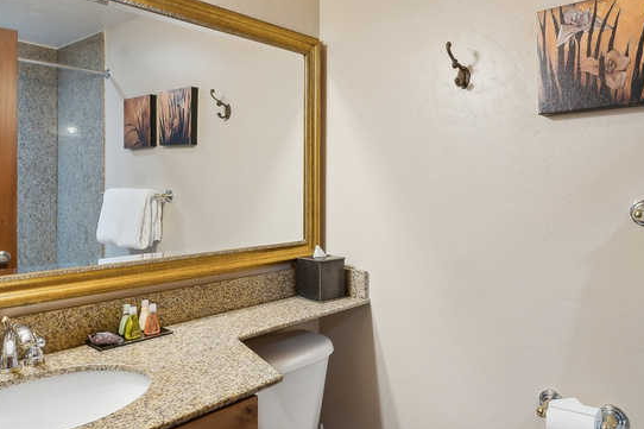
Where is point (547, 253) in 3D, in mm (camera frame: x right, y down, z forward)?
(670, 114, 1517)

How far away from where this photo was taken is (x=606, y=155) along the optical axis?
4.59ft

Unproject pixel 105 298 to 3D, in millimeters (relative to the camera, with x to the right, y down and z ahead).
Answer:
(-615, 237, 1493)

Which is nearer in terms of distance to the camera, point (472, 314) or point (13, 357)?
point (13, 357)

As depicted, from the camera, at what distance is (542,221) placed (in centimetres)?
152

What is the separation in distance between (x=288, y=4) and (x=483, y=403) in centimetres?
157

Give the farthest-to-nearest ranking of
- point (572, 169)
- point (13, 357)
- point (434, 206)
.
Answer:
1. point (434, 206)
2. point (572, 169)
3. point (13, 357)

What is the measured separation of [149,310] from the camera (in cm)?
149

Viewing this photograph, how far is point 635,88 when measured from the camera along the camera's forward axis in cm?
132

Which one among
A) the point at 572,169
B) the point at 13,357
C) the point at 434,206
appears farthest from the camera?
the point at 434,206

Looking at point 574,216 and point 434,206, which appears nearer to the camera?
point 574,216

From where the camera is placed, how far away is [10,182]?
4.29 feet

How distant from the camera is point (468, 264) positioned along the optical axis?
5.53 ft

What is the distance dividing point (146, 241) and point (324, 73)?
38.1 inches

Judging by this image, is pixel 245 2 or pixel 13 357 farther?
pixel 245 2

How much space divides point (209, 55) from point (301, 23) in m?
0.45

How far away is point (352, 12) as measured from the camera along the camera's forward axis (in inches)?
76.6

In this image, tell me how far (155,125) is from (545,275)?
1.26 metres

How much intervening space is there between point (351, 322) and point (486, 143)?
88 centimetres

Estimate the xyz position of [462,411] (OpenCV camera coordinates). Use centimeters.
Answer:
(47, 65, 173)

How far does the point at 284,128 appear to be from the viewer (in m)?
1.99

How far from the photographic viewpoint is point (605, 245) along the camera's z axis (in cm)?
141

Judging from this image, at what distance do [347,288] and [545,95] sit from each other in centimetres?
100
